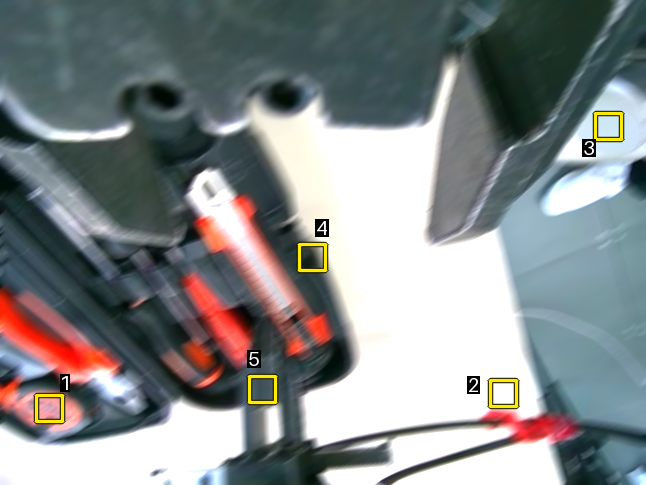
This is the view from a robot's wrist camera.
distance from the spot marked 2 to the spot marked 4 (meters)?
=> about 0.215 meters
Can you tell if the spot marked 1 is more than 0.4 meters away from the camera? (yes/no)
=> no
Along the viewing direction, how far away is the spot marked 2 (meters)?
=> about 0.330 meters
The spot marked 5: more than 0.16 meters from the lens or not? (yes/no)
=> yes
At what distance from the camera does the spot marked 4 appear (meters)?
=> about 0.232 meters
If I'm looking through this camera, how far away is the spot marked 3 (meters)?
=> about 0.340 meters
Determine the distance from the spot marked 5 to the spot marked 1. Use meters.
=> about 0.193 meters
